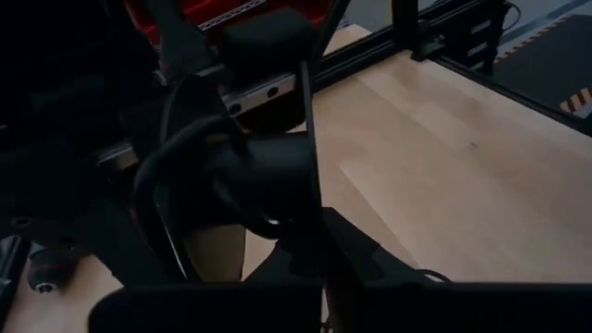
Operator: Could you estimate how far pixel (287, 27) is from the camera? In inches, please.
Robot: 5 inches
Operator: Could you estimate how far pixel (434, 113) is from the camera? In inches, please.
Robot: 17 inches
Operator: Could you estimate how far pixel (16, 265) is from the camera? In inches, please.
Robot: 17 inches
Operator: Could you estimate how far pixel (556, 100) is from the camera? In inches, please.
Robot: 52 inches
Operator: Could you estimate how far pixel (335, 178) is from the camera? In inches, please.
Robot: 15 inches
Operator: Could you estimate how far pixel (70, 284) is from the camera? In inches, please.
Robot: 16 inches
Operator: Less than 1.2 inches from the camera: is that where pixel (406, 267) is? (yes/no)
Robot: no
